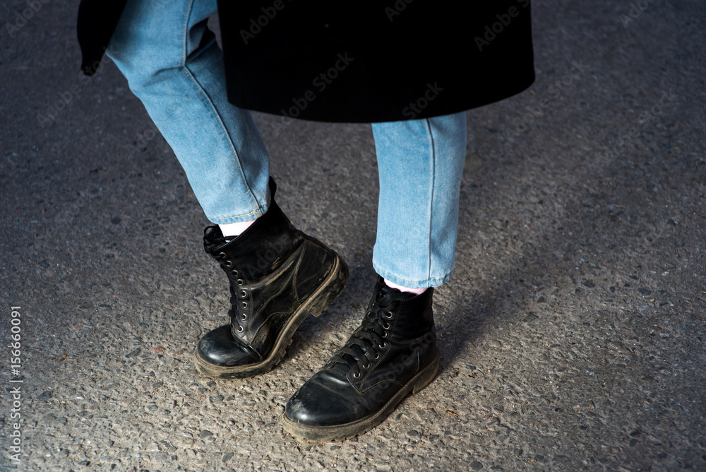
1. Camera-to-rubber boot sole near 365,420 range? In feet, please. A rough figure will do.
4 feet
